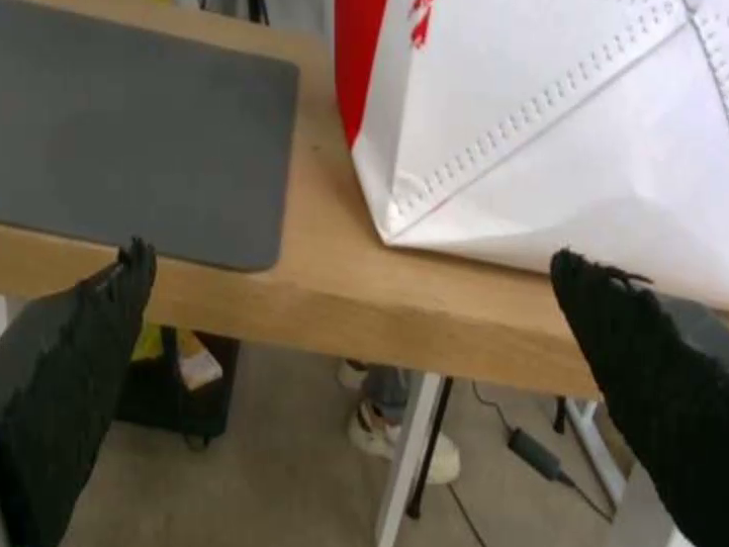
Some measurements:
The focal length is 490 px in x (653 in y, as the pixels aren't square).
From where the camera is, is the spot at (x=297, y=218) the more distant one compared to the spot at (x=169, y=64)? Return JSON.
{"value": false}
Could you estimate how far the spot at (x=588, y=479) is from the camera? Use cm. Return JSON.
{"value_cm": 147}
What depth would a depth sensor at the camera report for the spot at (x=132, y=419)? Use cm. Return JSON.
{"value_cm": 110}
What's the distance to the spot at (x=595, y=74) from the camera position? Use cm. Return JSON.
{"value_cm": 21}
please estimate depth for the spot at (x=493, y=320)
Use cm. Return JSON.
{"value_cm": 20}
